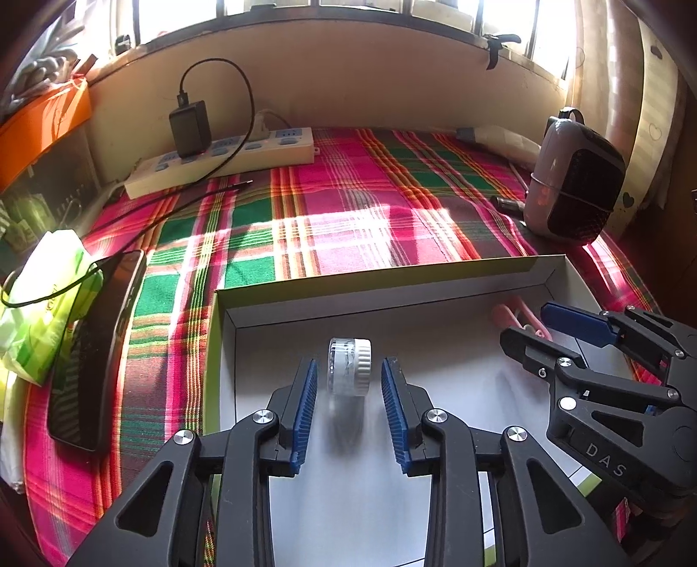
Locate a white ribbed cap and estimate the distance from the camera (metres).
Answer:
[349, 367], 0.112 metres

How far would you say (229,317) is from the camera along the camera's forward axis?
13.8 cm

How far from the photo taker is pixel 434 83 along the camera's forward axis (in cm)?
32.3

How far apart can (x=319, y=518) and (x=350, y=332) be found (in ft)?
0.328

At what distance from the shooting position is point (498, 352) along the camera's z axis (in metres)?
0.145

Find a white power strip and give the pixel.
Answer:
[218,162]

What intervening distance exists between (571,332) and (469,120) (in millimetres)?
435

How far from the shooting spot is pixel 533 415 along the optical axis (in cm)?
12.0

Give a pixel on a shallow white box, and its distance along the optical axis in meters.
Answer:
[384, 284], 0.143 meters

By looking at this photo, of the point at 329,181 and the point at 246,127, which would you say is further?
the point at 246,127

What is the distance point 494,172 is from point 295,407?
1.291 feet

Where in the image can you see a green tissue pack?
[44,305]

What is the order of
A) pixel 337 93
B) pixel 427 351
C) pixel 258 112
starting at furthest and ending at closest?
1. pixel 337 93
2. pixel 258 112
3. pixel 427 351

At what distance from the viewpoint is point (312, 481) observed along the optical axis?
0.101 meters

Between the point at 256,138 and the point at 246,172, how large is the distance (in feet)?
0.165

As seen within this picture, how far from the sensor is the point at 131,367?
125 mm

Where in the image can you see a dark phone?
(96, 349)

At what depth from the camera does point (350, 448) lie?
111 mm

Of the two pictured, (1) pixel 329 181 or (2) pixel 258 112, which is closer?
(1) pixel 329 181

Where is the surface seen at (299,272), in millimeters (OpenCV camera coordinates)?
(-32, -16, 176)

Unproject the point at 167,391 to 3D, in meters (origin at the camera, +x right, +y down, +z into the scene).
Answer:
(-0.103, 0.054, 0.121)

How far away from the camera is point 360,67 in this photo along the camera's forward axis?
29.5 cm
